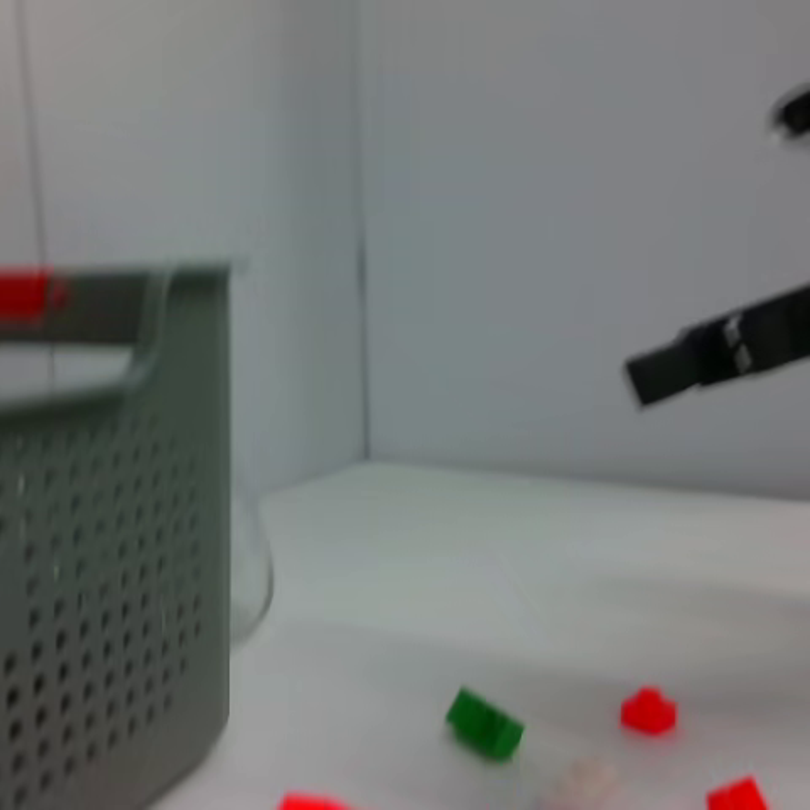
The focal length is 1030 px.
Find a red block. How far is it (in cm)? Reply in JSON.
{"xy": [650, 712], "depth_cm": 41.6}
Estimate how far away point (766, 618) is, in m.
0.540
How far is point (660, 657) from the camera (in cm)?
49.3
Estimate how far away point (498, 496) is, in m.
0.819
